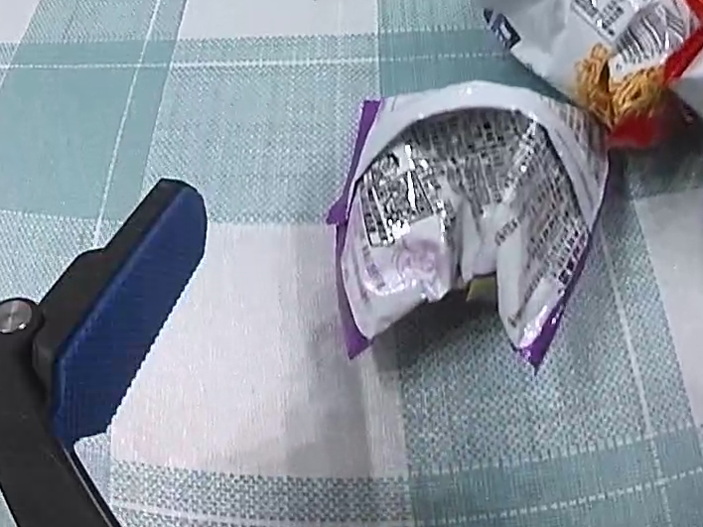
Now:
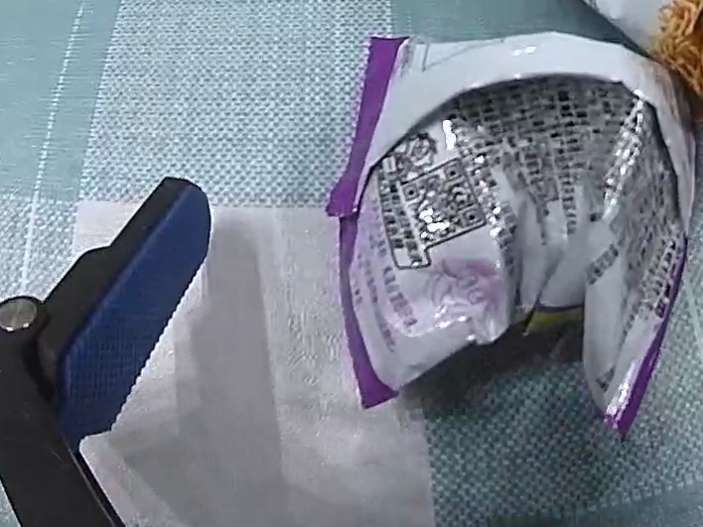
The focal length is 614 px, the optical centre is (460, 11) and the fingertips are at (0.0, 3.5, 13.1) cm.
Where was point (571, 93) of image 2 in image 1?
[492, 123]
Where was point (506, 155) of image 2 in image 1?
[449, 169]
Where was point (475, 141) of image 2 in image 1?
[426, 158]
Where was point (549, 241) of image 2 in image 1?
[482, 231]
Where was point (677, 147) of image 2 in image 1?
[574, 160]
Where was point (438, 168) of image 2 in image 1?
[400, 176]
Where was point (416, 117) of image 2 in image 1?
[384, 142]
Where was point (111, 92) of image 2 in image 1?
[161, 142]
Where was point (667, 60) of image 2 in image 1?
[584, 104]
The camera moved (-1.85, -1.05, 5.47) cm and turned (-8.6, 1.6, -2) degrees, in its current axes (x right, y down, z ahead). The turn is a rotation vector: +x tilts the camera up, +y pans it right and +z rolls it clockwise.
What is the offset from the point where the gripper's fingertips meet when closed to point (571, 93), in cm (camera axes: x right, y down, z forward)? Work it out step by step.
Same point in image 1: (492, 123)
Lens distortion: small
With the camera's turn undone = (492, 123) rotated by (8.6, -1.6, 2) degrees = (472, 30)
Parallax in x = 472 - 571 = -99 px
Pixels from centre = 472 - 460 = 12 px
Depth = (focal length * move right - pixels from centre * move ahead) / parallax = (614 * (-1.85) - 12 * 5.47) / (-99) = (-1135.9 - 65.64) / (-99) = -1201.54 / (-99) = 12.1 cm
Right of the camera = (x - centre x) * depth / focal length = (571 - 460) * 12.1 / 614 = 2.2 cm
Down from the camera = (y - centre y) * depth / focal length = (93 - 11) * 12.1 / 614 = 1.6 cm
From the fingertips = (right, down, depth) - fingertips = (2.2, 1.6, 12.1) - (0.0, 3.5, 13.1) = (2.2, -1.9, -1.0) cm
Would the fingertips close on that exact spot? no
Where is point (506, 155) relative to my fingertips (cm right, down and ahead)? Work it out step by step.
Same point in image 1: (449, 169)
Lens distortion: small
With the camera's turn undone = (449, 169) rotated by (8.6, -1.6, 2) degrees = (429, 73)
Parallax in y = 73 - 155 = -82 px
Pixels from centre = 73 - 11 = 62 px
Depth = (focal length * move down - pixels from centre * move ahead) / parallax = (614 * (-1.05) - 62 * 5.47) / (-82) = (-644.7 - 339.14) / (-82) = -983.84 / (-82) = 12.0 cm
Right of the camera = (x - centre x) * depth / focal length = (506 - 460) * 12.0 / 614 = 0.9 cm
Down from the camera = (y - centre y) * depth / focal length = (155 - 11) * 12.0 / 614 = 2.8 cm
From the fingertips = (right, down, depth) - fingertips = (0.9, 2.8, 12.0) - (0.0, 3.5, 13.1) = (0.9, -0.7, -1.1) cm
Would the fingertips close on that exact spot? yes
